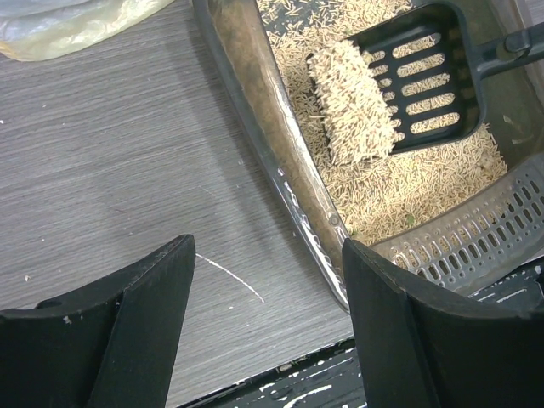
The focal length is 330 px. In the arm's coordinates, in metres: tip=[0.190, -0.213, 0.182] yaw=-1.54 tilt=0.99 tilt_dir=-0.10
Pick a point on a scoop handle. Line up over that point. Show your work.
Scoop handle: pixel (522, 46)
Going straight down, the gripper lands at: (235, 239)
Error right in the picture ≈ 0.167 m
Error up in the picture ≈ 0.125 m
Picture right, in the arm's axes = (cos(yaw), sin(yaw)) = (cos(-1.54), sin(-1.54)) = (0.031, -1.000)
Picture up, in the arm's axes = (-sin(yaw), cos(yaw)) = (1.000, 0.031)
Move = error right × picture right + error up × picture up = 0.167 × (0.031, -1.000) + 0.125 × (1.000, 0.031) = (0.130, -0.163) m
New position = tip + move = (0.190, -0.213) + (0.130, -0.163) = (0.320, -0.376) m
Distance to move = √(0.130² + (-0.163)²) = 0.208 m
Lined up before the move (within 0.02 m)? 0.208 ≥ 0.02, so no
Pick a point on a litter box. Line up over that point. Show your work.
Litter box: pixel (478, 241)
Going straight down, the gripper lands at: (235, 239)
Error right in the picture ≈ 0.190 m
Error up in the picture ≈ 0.000 m
Picture right, in the arm's axes = (cos(yaw), sin(yaw)) = (cos(-1.54), sin(-1.54)) = (0.031, -1.000)
Picture up, in the arm's axes = (-sin(yaw), cos(yaw)) = (1.000, 0.031)
Move = error right × picture right + error up × picture up = 0.190 × (0.031, -1.000) + 0.000 × (1.000, 0.031) = (0.006, -0.190) m
New position = tip + move = (0.190, -0.213) + (0.006, -0.190) = (0.196, -0.403) m
Distance to move = √(0.006² + (-0.190)²) = 0.190 m
Lined up before the move (within 0.02 m)? 0.190 ≥ 0.02, so no
